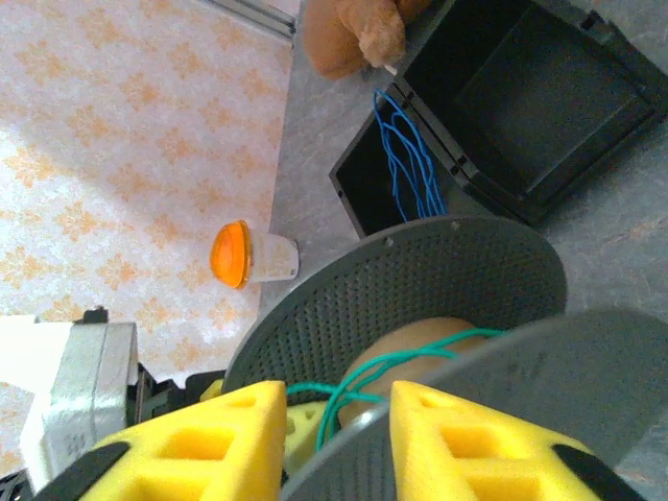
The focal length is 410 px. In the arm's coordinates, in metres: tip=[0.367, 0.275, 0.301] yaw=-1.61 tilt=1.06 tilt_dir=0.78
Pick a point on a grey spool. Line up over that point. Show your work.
Grey spool: pixel (586, 375)
Going straight down, the gripper lands at: (458, 383)
Error right in the picture ≈ 0.015 m
Error up in the picture ≈ 0.001 m
Picture right, in the arm's axes = (cos(yaw), sin(yaw)) = (cos(-1.61), sin(-1.61)) = (-0.039, -0.999)
Picture up, in the arm's axes = (-sin(yaw), cos(yaw)) = (0.999, -0.039)
Move = error right × picture right + error up × picture up = 0.015 × (-0.039, -0.999) + 0.001 × (0.999, -0.039) = (0.000, -0.015) m
Goal = tip + move = (0.367, 0.275) + (0.000, -0.015) = (0.367, 0.260) m
Distance to move = √(0.000² + (-0.015)²) = 0.015 m
Already lined up (within 0.02 m)? 0.015 < 0.02, so yes
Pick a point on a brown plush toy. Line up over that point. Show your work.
Brown plush toy: pixel (349, 33)
Going straight down, the gripper lands at: (458, 383)
Error right in the picture ≈ -0.223 m
Error up in the picture ≈ 0.327 m
Picture right, in the arm's axes = (cos(yaw), sin(yaw)) = (cos(-1.61), sin(-1.61)) = (-0.039, -0.999)
Picture up, in the arm's axes = (-sin(yaw), cos(yaw)) = (0.999, -0.039)
Move = error right × picture right + error up × picture up = -0.223 × (-0.039, -0.999) + 0.327 × (0.999, -0.039) = (0.335, 0.210) m
Goal = tip + move = (0.367, 0.275) + (0.335, 0.210) = (0.702, 0.485) m
Distance to move = √(0.335² + 0.210²) = 0.395 m
Already lined up (within 0.02 m)? 0.395 ≥ 0.02, so no
